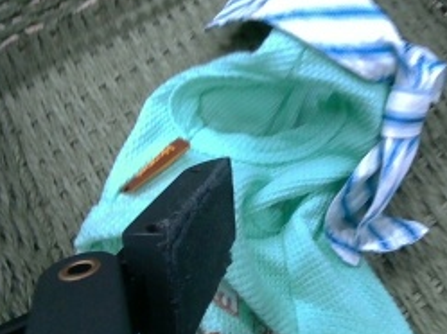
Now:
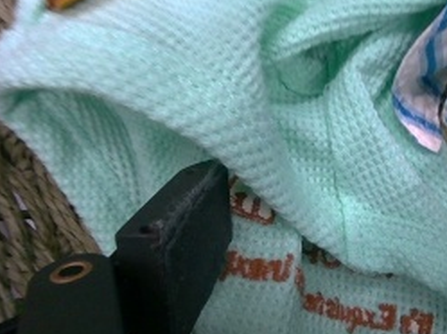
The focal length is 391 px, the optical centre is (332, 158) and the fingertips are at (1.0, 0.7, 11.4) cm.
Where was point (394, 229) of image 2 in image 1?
[329, 320]
